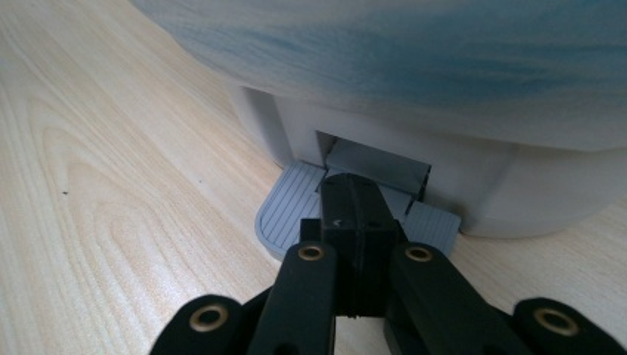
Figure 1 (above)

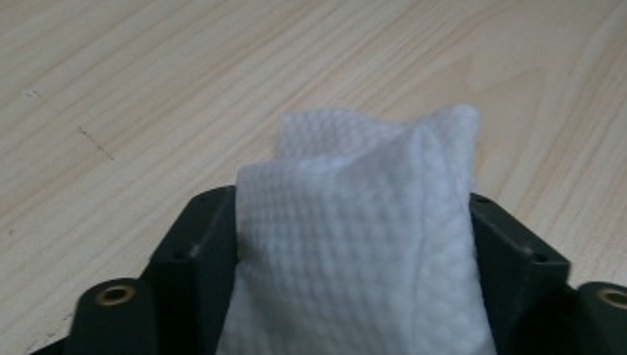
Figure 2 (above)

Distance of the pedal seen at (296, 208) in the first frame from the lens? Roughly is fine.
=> The pedal seen at (296, 208) in the first frame sits about 4in away.
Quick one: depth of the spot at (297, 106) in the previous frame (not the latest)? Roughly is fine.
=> That's 4in.
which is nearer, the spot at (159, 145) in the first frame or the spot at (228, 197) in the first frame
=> It looks like the spot at (228, 197) in the first frame is nearer.
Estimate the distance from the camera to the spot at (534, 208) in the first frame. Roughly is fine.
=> 3in, roughly.
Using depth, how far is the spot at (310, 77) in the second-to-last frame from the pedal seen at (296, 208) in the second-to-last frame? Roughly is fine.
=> My estimate is 2in.
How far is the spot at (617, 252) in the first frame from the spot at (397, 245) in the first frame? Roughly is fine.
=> Roughly 3in.
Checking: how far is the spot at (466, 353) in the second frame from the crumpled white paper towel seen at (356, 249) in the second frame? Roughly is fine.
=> approx 1in
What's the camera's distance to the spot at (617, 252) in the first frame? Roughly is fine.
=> Somewhere near 4in.
